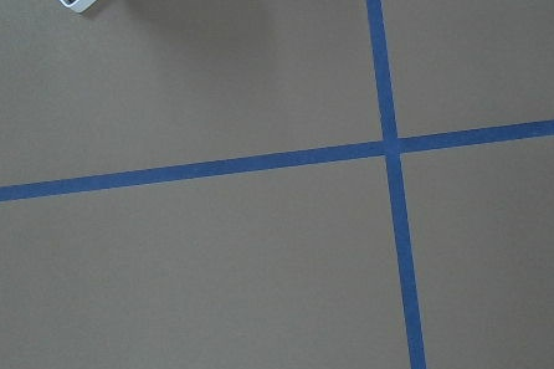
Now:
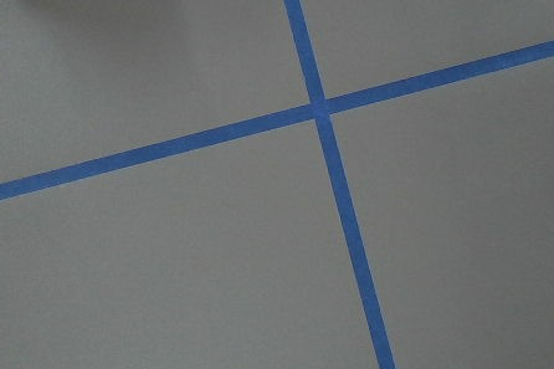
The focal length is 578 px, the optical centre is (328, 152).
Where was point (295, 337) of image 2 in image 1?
[337, 362]
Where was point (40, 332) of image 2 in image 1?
[104, 318]
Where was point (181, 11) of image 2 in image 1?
[273, 38]
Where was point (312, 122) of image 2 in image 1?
[382, 158]
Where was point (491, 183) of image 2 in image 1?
[551, 242]
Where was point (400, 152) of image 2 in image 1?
[464, 199]
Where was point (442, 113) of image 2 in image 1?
[511, 167]
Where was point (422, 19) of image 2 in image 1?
[503, 73]
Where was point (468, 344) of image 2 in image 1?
out of view
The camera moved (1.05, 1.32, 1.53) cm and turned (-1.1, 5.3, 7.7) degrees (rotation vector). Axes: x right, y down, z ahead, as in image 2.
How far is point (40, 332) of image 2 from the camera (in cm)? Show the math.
Match in image 1: (104, 318)
Lens distortion: small
Without the rotation = (104, 318) rotated by (1.1, -5.3, -7.7) degrees = (67, 345)
Shift in x = 67 - 40 = 27 px
Pixels from centre = 67 - 328 = -261 px
Depth = (focal length × move right - pixels from centre × move ahead) / shift = (578 × 1.05 - (-261) × 1.53) / 27 = (606.9 - (-399.33)) / 27 = 1006.23 / 27 = 37.3 cm
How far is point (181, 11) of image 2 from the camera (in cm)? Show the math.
Match in image 1: (273, 38)
Lens distortion: small
Without the rotation = (273, 38) rotated by (1.1, -5.3, -7.7) degrees = (202, 37)
Shift in y = 37 - 11 = 26 px
Pixels from centre = 37 - 152 = -115 px
Depth = (focal length × move down - pixels from centre × move ahead) / shift = (578 × 1.32 - (-115) × 1.53) / 26 = (762.96 - (-175.95)) / 26 = 938.91 / 26 = 36.1 cm
